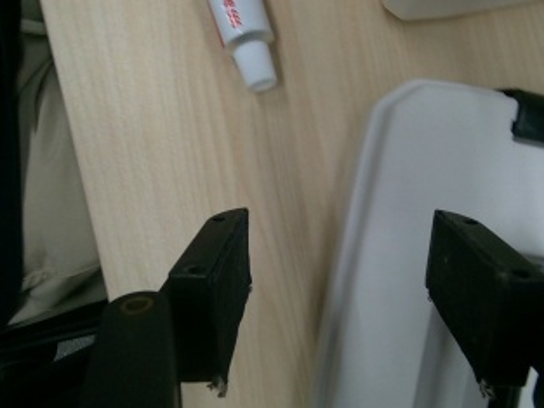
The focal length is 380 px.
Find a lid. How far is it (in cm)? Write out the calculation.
Position in the image: (252, 56)
Opposite edges: (247, 43), (263, 89)
Size in pixels = sqrt((263 - 247)^2 + (89 - 43)^2) = 49 px
Physical size ≈ 1.9 cm
Distance = focal length * physical size / size in pixels = 380 * 1.9 / 49 = 14.7 cm
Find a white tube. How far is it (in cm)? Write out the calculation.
Position in the image: (247, 23)
Opposite edges: (226, 49), (272, 33)
Size in pixels = sqrt((272 - 226)^2 + (49 - 33)^2) = 49 px
Physical size ≈ 2.0 cm
Distance = focal length * physical size / size in pixels = 380 * 2.0 / 49 = 15.5 cm
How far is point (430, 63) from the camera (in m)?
0.176
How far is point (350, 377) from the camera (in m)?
0.152
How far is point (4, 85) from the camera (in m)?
0.226
